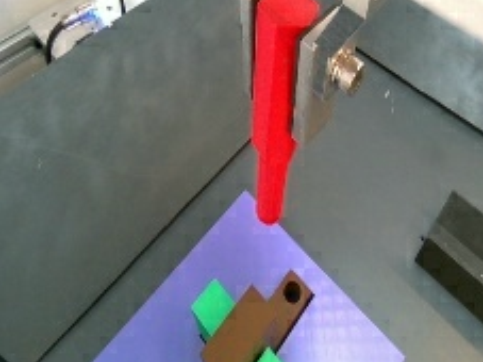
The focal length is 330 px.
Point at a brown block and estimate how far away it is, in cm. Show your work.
Location: (250, 328)
Edges: (215, 332), (258, 356)
Size in pixels = √((258 − 215)² + (356 − 332)²) = 49 px
True size ≈ 3.9 cm
Distance from the camera = focal length × true size / size in pixels = 330 × 3.9 / 49 = 26.3 cm
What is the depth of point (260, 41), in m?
0.132
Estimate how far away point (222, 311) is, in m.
0.303
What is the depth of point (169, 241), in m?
0.461
